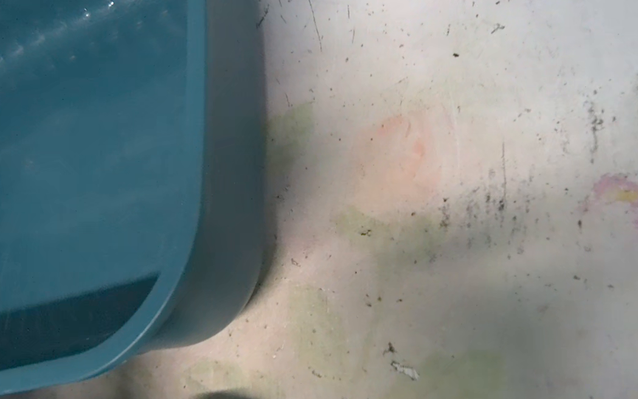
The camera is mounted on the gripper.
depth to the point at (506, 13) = 189 mm
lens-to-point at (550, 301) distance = 147 mm
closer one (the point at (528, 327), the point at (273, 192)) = the point at (528, 327)
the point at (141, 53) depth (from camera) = 275 mm
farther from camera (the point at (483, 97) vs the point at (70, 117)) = the point at (70, 117)
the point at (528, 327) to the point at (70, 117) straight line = 293 mm
